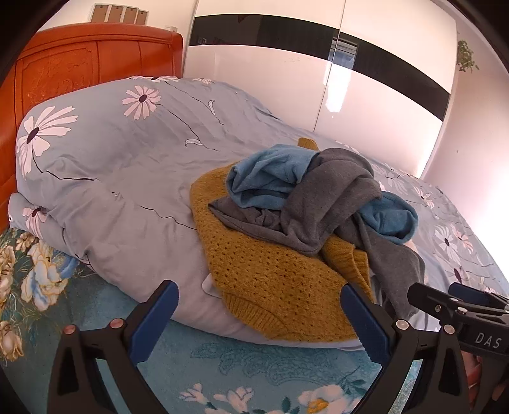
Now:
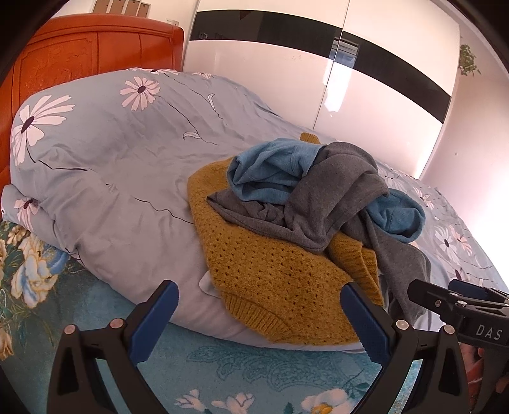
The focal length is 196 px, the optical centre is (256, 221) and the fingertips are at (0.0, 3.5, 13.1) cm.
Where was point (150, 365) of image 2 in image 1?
[154, 362]
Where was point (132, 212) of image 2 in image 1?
[137, 219]
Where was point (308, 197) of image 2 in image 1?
[302, 202]
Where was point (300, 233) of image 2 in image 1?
[294, 238]
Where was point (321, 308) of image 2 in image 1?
[314, 307]
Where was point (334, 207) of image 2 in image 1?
[327, 212]
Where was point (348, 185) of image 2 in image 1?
[340, 190]
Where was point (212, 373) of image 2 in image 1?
[214, 368]
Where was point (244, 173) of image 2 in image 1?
[242, 182]
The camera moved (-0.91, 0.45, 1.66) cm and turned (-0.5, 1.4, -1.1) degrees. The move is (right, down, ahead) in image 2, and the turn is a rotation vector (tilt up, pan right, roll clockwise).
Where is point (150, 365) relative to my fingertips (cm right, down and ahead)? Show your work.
Same point in image 1: (154, 362)
Lens distortion: too large to triangulate
Estimated depth ≈ 15.0 cm
Right of the camera ≈ -11.8 cm
Down from the camera ≈ 16.1 cm
From the fingertips = (right, down, depth) - fingertips = (-11.8, 16.1, 15.0) - (0.0, 3.5, 13.1) = (-11.8, 12.6, 1.9) cm
If I closed now, would that point be between the fingertips? no
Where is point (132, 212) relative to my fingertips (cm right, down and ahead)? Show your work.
Same point in image 1: (137, 219)
Lens distortion: too large to triangulate
Estimated depth ≈ 23.3 cm
Right of the camera ≈ -17.2 cm
Down from the camera ≈ -1.2 cm
From the fingertips = (right, down, depth) - fingertips = (-17.2, -1.2, 23.3) - (0.0, 3.5, 13.1) = (-17.2, -4.7, 10.2) cm
If I closed now, would that point be between the fingertips? no
